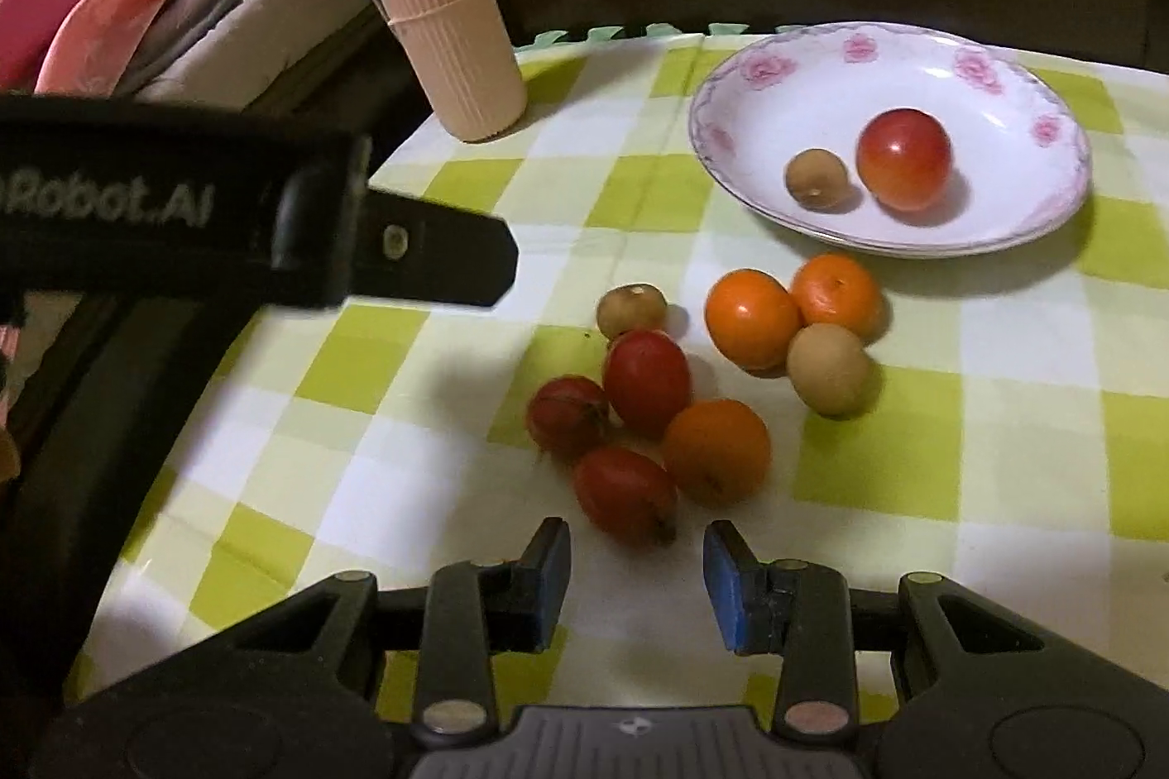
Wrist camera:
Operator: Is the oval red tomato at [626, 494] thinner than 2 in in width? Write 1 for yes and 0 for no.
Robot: 1
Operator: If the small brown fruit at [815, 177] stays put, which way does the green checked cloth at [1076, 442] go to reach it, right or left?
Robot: left
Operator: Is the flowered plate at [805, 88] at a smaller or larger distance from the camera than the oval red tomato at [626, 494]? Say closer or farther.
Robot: farther
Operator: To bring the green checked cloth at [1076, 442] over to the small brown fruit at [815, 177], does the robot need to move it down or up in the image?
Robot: up
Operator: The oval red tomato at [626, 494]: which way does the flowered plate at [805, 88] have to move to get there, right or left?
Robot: left
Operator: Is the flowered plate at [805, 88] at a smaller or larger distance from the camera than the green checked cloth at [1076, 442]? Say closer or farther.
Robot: farther
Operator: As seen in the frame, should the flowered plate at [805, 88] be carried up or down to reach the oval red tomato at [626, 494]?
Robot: down
